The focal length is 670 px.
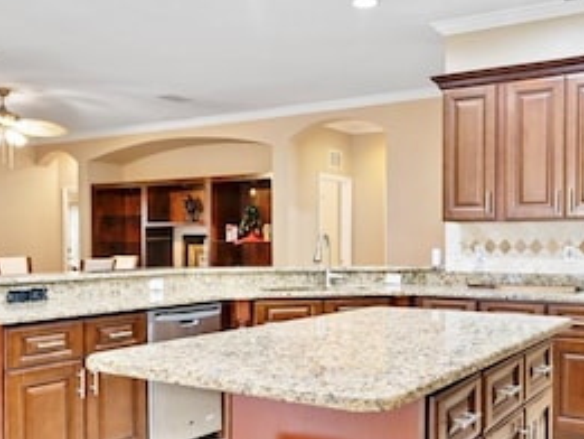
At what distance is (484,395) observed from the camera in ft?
6.09

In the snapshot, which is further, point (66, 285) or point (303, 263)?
point (303, 263)

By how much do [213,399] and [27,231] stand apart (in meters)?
6.59

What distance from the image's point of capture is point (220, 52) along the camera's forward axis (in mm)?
5420

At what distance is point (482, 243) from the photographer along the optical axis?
4.65 m

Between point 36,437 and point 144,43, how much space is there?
3167 millimetres

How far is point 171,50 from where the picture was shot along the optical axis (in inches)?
211

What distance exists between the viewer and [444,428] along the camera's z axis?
163cm

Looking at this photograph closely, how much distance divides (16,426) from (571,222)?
11.3ft

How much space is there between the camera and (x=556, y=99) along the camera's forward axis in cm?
409

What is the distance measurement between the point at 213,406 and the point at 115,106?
457 cm

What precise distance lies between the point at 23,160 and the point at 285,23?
613cm

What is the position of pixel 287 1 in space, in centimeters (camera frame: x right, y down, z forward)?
(-2, -137, 425)

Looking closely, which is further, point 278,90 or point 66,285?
point 278,90

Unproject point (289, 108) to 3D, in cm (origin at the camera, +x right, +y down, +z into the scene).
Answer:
(-2, -123, 748)

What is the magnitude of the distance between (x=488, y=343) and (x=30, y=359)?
208 centimetres

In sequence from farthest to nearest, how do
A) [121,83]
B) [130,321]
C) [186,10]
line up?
[121,83] > [186,10] > [130,321]

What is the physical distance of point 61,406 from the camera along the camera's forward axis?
10.4 feet

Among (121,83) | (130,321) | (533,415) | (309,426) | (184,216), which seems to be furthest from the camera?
(184,216)

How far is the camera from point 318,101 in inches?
285

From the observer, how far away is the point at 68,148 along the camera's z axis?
9.40 meters

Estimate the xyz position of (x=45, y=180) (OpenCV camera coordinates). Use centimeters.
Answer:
(-359, -56, 988)
